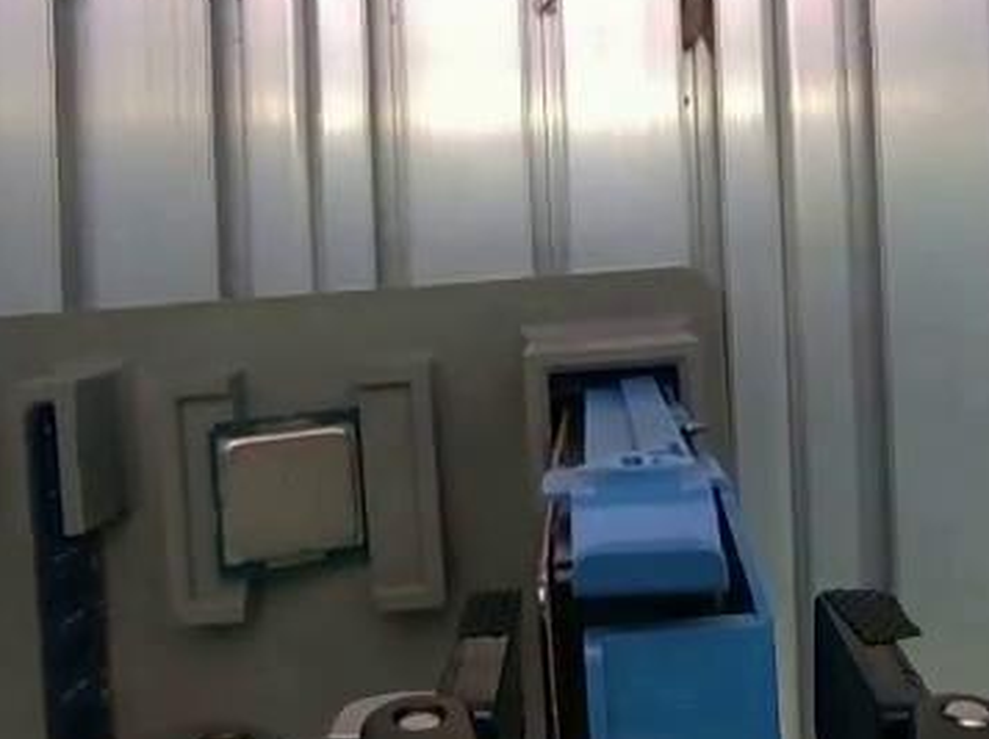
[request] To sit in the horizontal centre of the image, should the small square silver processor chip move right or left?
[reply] right
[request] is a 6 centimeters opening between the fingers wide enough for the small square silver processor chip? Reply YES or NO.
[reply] YES
